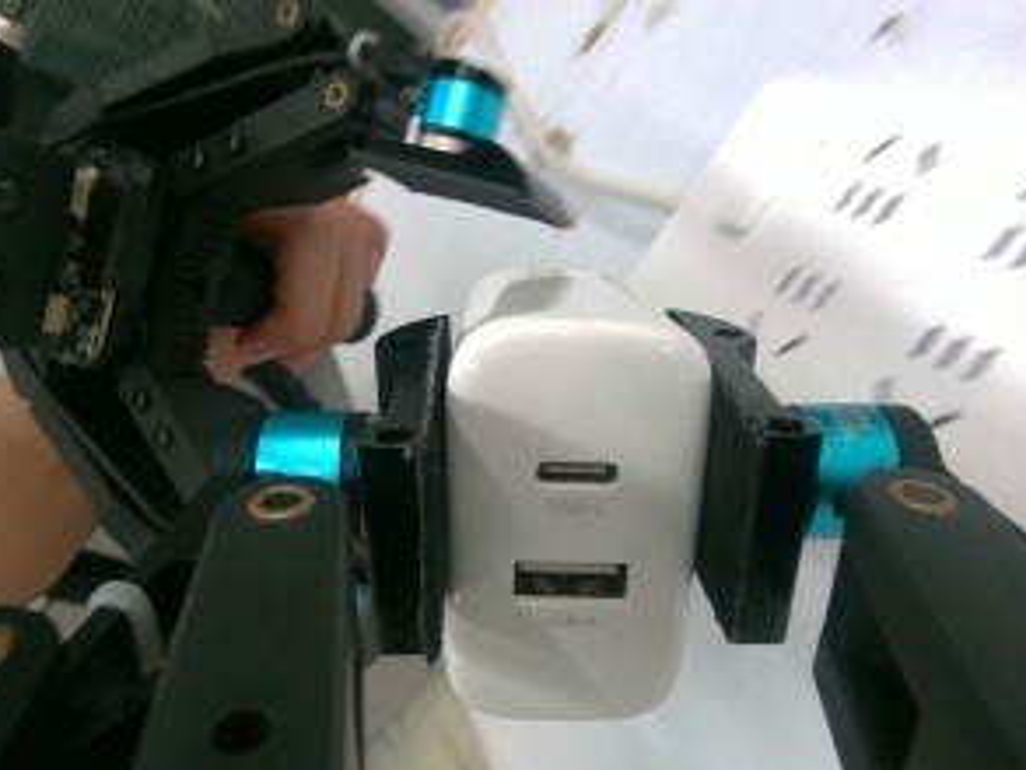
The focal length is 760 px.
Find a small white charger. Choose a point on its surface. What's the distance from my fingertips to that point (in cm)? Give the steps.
Where the fingertips would meet: at (556, 463), depth ≈ 11.2 cm
Small white charger: at (576, 386), depth ≈ 9.3 cm
Forward = object depth - fingertip depth = 9.3 - 11.2 = -1.9 cm
Right of the fingertips ≈ 0.1 cm
Down from the fingertips ≈ -1.0 cm
Straight-line distance = √(forward² + right² + down²) = √((-1.9)² + 0.1² + (-1.0)²) = 2.1 cm
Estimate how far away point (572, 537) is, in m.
0.10
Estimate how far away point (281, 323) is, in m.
0.21
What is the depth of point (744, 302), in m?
0.20
